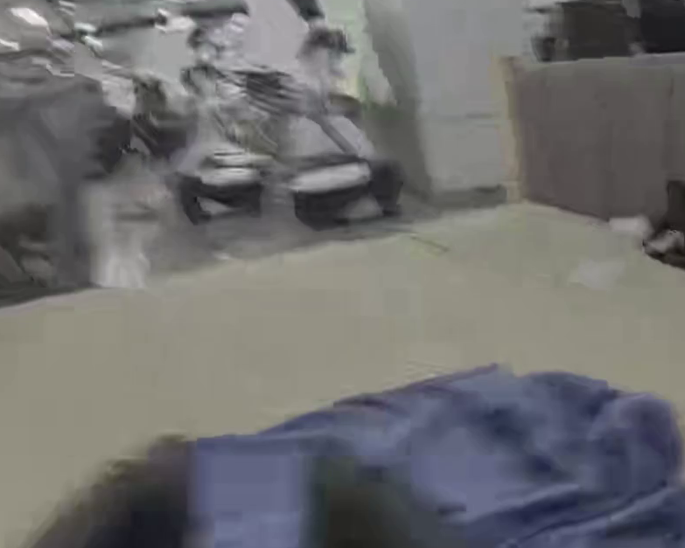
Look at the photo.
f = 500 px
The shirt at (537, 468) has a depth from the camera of 379 mm.
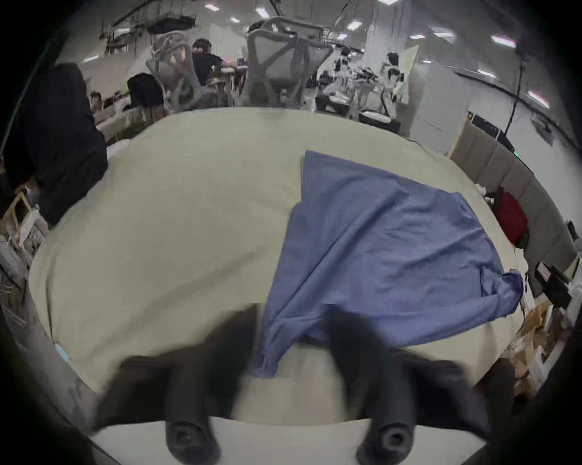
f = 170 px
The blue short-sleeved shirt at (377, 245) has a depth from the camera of 237 mm.
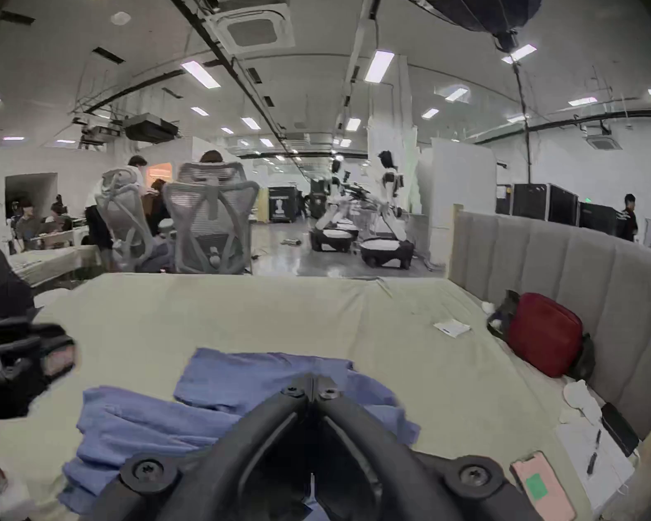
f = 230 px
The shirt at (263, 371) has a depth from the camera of 426 mm.
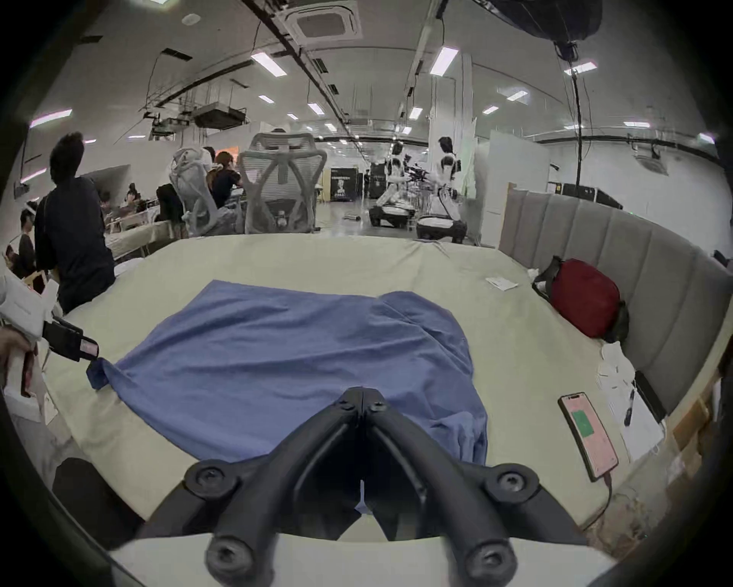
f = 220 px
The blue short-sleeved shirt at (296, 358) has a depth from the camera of 306 mm.
